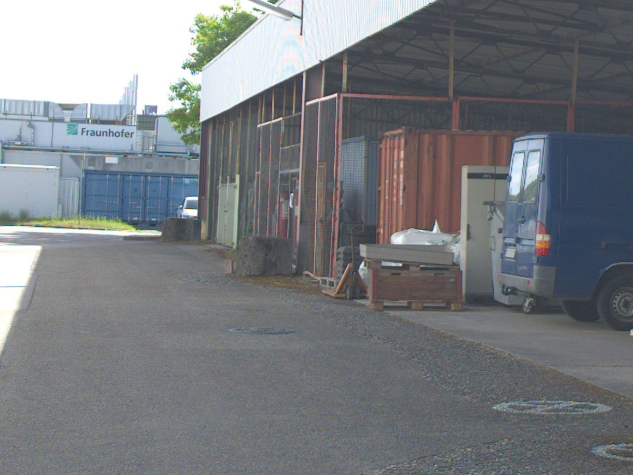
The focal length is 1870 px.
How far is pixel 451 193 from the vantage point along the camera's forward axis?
29.1m

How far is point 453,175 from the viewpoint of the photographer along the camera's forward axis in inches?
1147

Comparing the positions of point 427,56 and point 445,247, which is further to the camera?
point 427,56

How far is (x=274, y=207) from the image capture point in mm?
45668

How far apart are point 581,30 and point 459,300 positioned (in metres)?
14.7

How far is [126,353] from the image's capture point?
57.4 ft

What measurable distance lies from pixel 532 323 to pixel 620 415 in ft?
30.7

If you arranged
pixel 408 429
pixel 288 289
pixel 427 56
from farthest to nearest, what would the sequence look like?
pixel 427 56 → pixel 288 289 → pixel 408 429

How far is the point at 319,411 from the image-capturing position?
13256 millimetres

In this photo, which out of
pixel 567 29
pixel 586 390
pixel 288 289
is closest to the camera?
pixel 586 390

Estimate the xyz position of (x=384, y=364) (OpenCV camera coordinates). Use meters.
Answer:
(0.62, 1.15, 17.14)

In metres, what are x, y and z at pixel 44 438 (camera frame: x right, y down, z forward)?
(-1.70, 1.24, 11.68)

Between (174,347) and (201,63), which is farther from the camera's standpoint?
(201,63)

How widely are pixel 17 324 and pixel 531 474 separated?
37.4ft

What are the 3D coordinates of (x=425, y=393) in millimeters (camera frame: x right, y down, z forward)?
(854, 1210, 14678)

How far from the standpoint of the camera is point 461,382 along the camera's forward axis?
15563 millimetres

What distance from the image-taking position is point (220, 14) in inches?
2821

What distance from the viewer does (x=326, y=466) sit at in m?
10.6

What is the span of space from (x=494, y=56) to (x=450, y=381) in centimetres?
3122

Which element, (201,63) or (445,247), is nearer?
(445,247)

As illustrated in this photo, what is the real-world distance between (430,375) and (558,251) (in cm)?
581

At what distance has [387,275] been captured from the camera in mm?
24991

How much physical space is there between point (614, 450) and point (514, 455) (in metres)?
0.68
